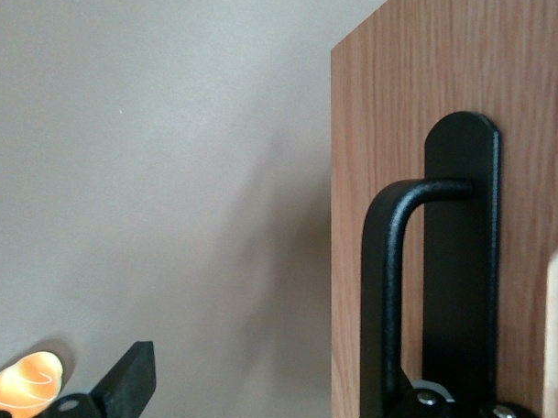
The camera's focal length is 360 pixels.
Question: Looking at this photo, what's the depth of the point at (25, 198)? (Unit: mm) Answer in JSON.
Answer: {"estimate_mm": 297}

Question: Looking at this photo, what's the depth of the point at (392, 288)? (Unit: mm) Answer in JSON.
Answer: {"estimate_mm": 98}

Question: Looking at this photo, what's the depth of the point at (199, 351)? (Unit: mm) Answer in JSON.
Answer: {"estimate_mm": 345}

Question: Looking at this photo, what's the depth of the point at (43, 148)? (Unit: mm) Answer in JSON.
Answer: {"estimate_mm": 300}

